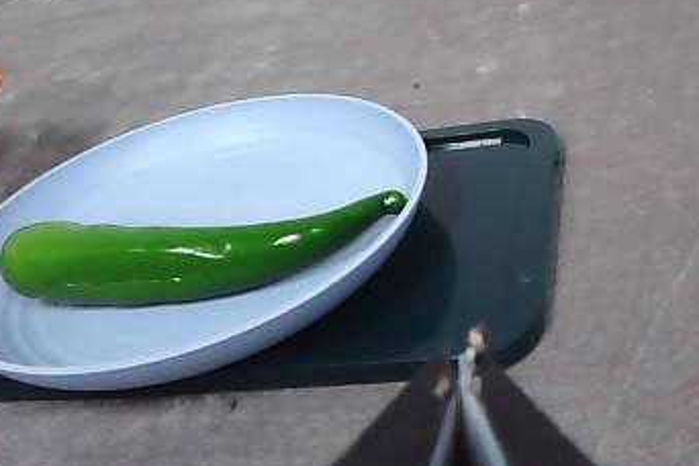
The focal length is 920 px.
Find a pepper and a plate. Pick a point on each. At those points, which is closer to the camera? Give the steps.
Pepper: pixel (68, 262), depth ≈ 35.7 cm
Plate: pixel (276, 158), depth ≈ 44.7 cm
Compare the depths: 35.7 < 44.7
Answer: pepper
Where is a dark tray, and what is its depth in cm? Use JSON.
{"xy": [473, 260], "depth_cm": 36.0}
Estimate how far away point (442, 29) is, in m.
0.570
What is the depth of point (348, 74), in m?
0.541
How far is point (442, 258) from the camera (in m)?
0.365
